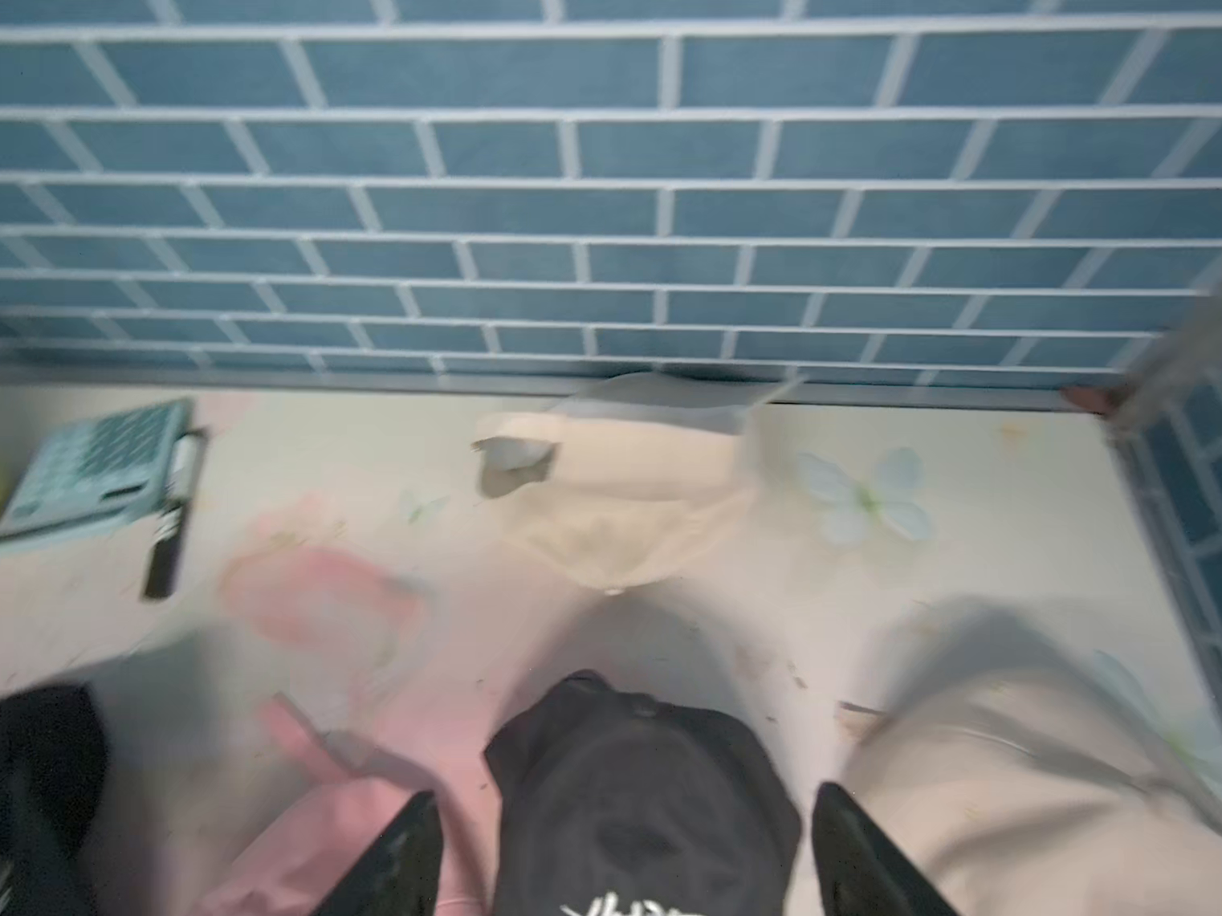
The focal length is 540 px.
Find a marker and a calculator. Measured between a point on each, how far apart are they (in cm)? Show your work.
Marker: at (189, 446), depth ~ 47.4 cm
Calculator: at (93, 483), depth ~ 45.1 cm
Gap across the image ~ 6.9 cm
Depth gap = 47.4 - 45.1 = 2.3 cm
Distance = sqrt(gap across the image**2 + depth gap**2) = sqrt(6.9**2 + 2.3**2) = 7.3 cm
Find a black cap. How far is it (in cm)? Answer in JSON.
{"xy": [649, 814], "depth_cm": 28.7}
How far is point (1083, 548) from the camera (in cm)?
43.3
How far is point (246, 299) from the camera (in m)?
0.474
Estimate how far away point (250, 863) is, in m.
0.293
